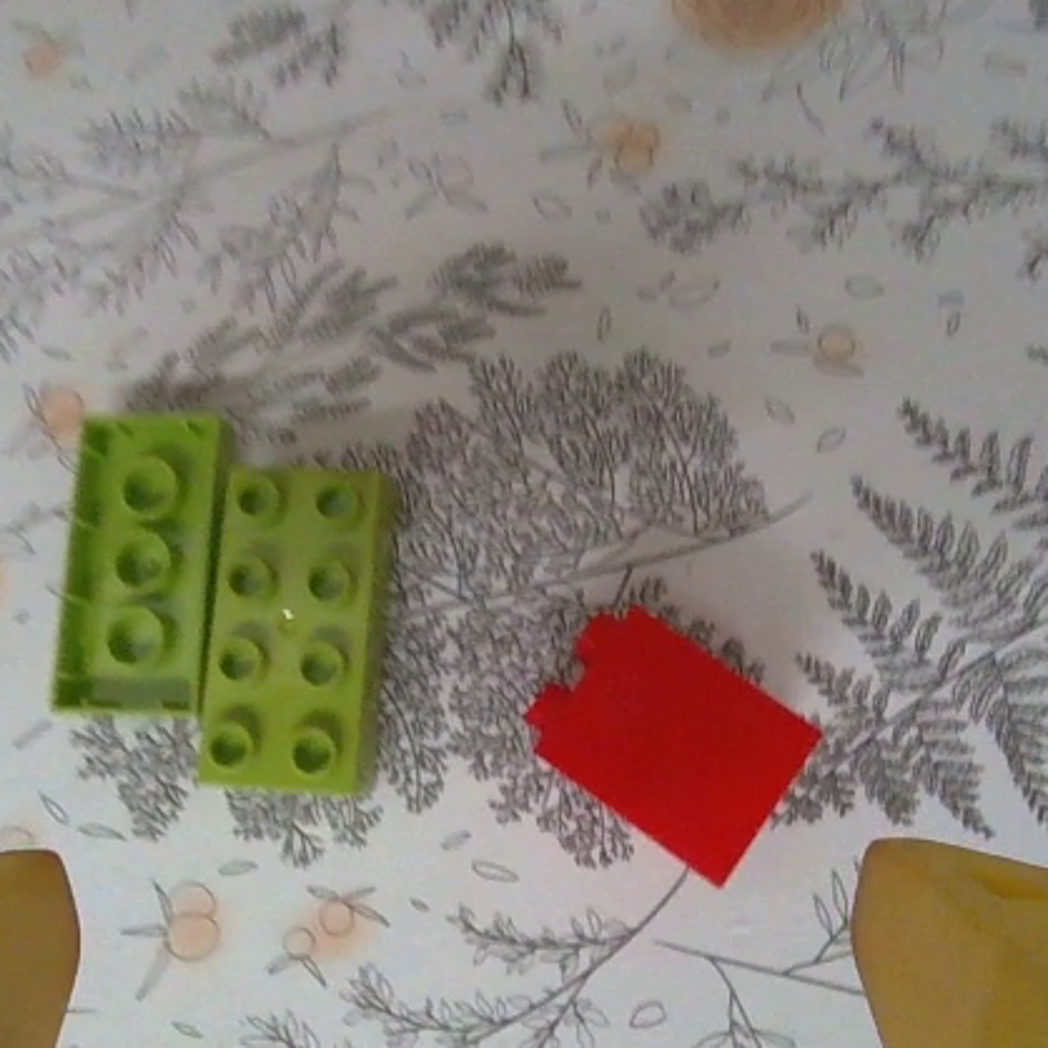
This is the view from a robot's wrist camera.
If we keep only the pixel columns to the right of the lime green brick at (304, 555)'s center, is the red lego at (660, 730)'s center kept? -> yes
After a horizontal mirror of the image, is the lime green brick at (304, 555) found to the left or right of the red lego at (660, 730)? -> right
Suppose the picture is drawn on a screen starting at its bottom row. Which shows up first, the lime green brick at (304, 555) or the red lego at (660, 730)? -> the red lego
